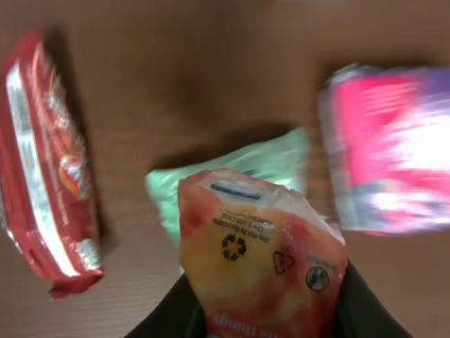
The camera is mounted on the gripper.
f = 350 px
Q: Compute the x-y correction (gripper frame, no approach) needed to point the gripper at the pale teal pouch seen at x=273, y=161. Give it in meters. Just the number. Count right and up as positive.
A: [0.01, -0.05]
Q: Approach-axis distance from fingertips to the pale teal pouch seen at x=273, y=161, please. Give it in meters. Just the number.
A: 0.15
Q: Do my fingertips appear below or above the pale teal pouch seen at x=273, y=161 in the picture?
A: below
